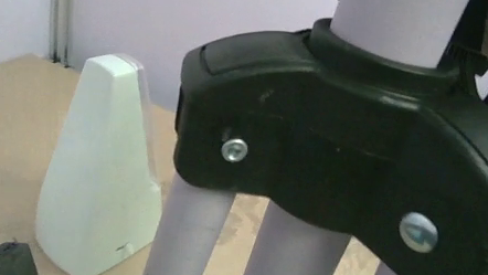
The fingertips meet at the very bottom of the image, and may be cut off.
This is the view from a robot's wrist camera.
Aligning the fingers with the black hub, as seen in the wrist camera, takes a vertical move of 3.0cm up.
The left/right gap between the gripper fingers and the black hub measures 2.4cm right.
The left-right offset of the metronome with respect to the end effector is 10.3cm left.
